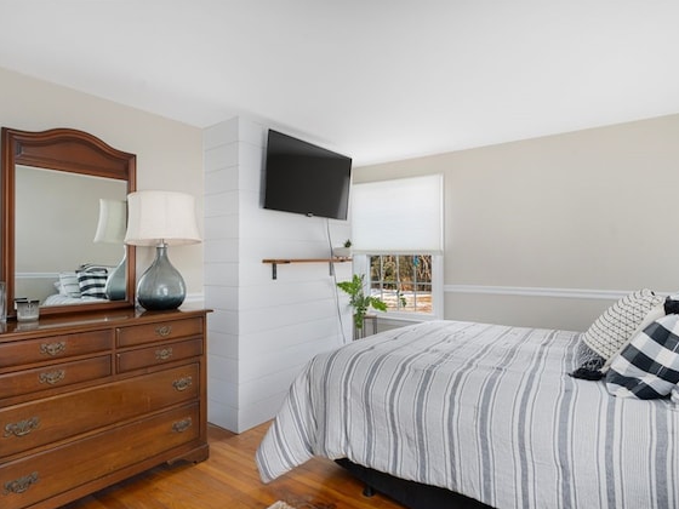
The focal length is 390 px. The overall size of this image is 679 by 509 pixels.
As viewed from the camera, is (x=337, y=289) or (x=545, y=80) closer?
(x=545, y=80)

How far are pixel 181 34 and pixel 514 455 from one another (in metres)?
2.32

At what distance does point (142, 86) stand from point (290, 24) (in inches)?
45.5

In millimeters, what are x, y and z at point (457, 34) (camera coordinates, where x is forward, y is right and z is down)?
(1882, 568, -1056)

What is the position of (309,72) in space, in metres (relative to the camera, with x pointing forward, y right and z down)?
(2.28, -0.17, -1.05)

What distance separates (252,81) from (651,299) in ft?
8.14

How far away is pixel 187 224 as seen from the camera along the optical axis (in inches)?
94.6

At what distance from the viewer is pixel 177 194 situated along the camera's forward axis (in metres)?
2.37

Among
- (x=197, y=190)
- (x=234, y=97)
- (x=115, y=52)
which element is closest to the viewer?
(x=115, y=52)

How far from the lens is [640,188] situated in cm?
302

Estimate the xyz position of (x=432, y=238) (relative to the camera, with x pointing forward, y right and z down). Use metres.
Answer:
(3.99, 0.94, -0.17)

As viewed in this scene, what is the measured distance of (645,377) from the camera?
4.76 ft

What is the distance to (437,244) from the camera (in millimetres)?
3957

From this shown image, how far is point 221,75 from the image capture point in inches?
90.9

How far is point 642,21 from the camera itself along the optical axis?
1.78 metres

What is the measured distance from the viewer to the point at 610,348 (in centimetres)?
188

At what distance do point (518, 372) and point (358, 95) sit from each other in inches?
75.3

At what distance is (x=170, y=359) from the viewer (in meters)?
2.27

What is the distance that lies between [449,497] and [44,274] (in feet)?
7.95

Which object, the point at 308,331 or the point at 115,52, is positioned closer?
the point at 115,52

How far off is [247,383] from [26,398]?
4.62ft

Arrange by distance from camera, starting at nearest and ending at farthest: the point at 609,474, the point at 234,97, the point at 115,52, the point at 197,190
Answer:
the point at 609,474 → the point at 115,52 → the point at 234,97 → the point at 197,190
